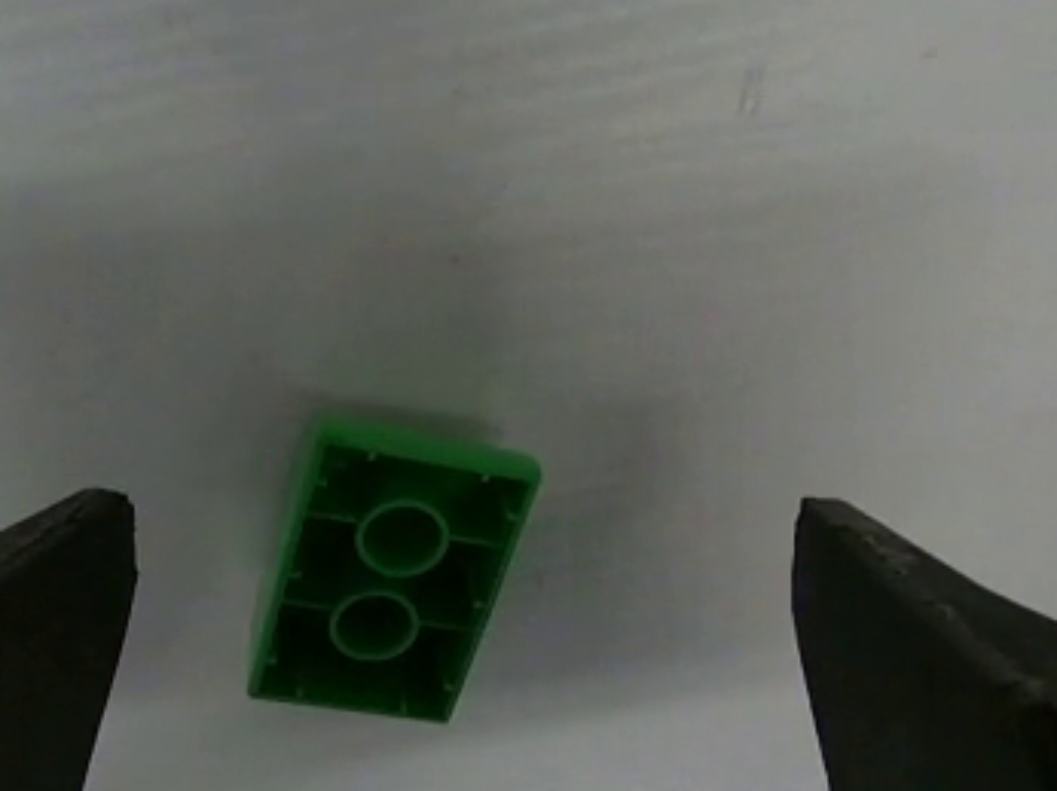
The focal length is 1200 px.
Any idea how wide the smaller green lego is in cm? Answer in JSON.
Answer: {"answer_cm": 3.1}
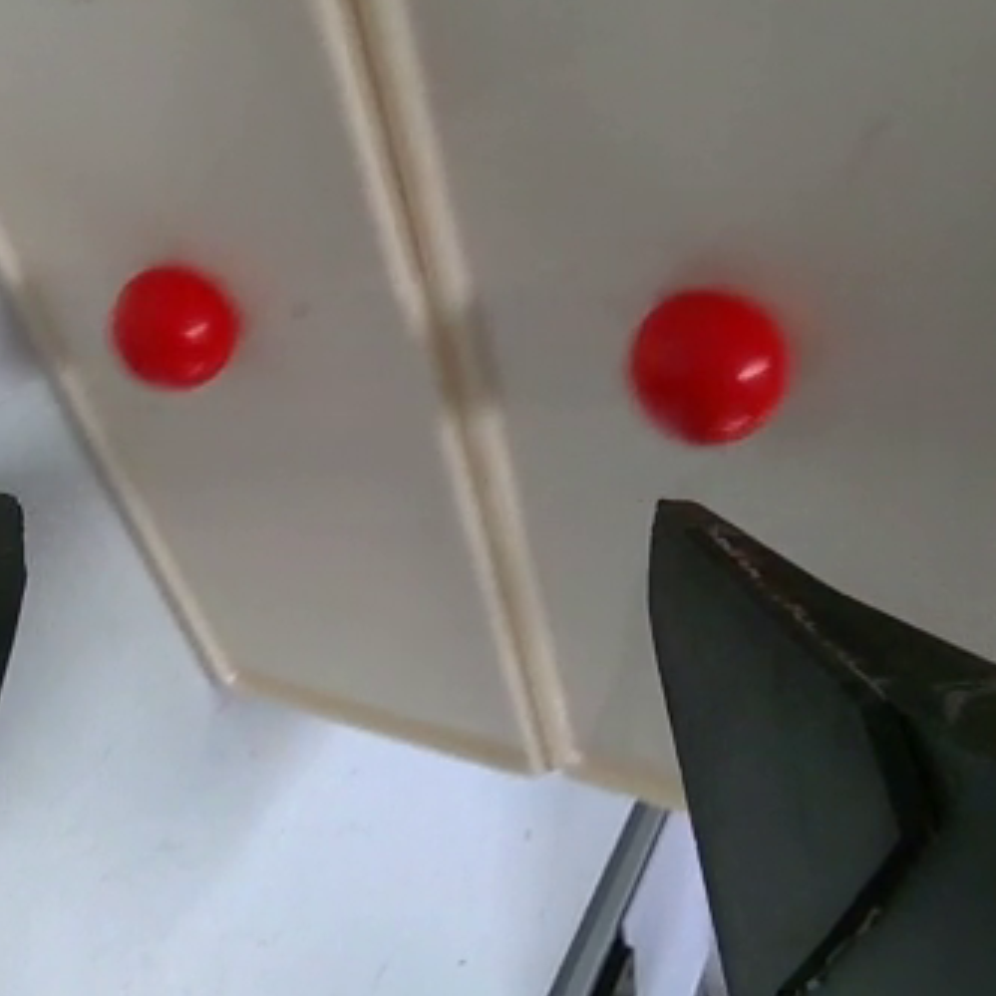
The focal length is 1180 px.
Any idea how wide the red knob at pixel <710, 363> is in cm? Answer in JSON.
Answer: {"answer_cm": 1.8}
